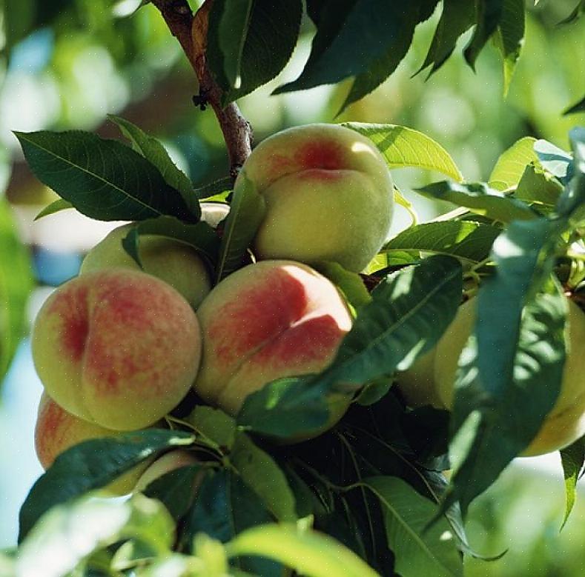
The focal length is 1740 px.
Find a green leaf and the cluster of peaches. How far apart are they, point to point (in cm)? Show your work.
Green leaf: pixel (508, 361), depth ≈ 64.9 cm
Cluster of peaches: pixel (201, 323), depth ≈ 76.5 cm
Offset across the image ≈ 12.1 cm
Depth offset = 76.5 - 64.9 = 11.6 cm
Straight-line distance = √(offset across the image² + depth offset²) = √(12.1² + 11.6²) = 16.8 cm
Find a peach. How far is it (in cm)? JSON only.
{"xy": [116, 348], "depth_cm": 73.1}
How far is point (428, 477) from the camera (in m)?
0.786
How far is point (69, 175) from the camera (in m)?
0.798
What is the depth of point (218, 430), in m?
0.719
